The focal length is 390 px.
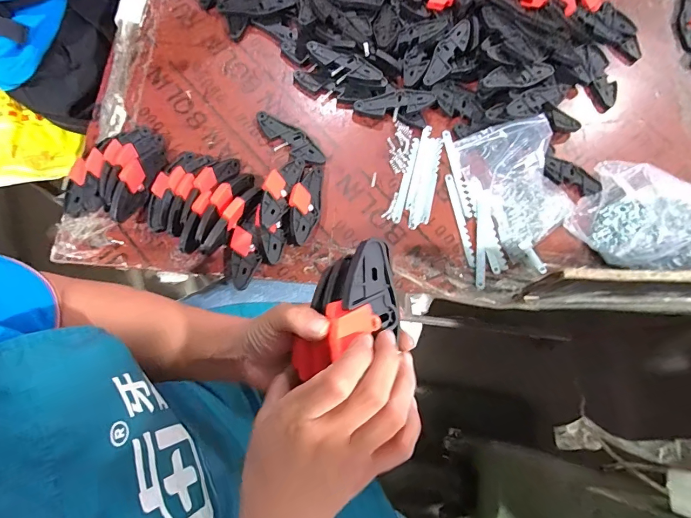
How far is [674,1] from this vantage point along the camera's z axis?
30.22 inches

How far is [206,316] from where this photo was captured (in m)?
0.352

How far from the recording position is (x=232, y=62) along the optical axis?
659 millimetres

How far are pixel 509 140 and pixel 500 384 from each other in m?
0.959

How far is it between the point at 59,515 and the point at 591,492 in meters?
0.694

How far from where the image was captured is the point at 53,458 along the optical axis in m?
0.190

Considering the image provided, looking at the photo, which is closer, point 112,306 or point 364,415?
point 364,415

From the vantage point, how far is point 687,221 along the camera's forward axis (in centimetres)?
54.6

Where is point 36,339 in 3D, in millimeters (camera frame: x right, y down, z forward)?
(-188, 49, 228)

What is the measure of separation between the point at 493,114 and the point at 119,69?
618mm

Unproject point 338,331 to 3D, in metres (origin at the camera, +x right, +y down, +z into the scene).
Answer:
(-0.005, 0.048, 0.262)

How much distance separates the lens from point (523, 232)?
23.60 inches

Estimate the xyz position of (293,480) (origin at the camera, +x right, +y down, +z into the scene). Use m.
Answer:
(-0.033, 0.138, 0.242)

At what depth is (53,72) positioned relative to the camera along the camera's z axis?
2.344 feet

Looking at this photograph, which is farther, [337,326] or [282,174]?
[282,174]

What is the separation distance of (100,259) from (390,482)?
36.29 inches

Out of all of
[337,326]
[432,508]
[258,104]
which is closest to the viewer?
[337,326]

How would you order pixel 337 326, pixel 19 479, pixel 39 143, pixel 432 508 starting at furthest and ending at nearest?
pixel 432 508
pixel 39 143
pixel 337 326
pixel 19 479

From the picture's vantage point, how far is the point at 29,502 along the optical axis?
0.168 metres

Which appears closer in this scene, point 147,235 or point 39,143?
point 147,235

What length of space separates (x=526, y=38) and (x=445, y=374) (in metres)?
1.033

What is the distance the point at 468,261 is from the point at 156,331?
43.5cm

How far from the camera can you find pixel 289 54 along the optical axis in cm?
66.6
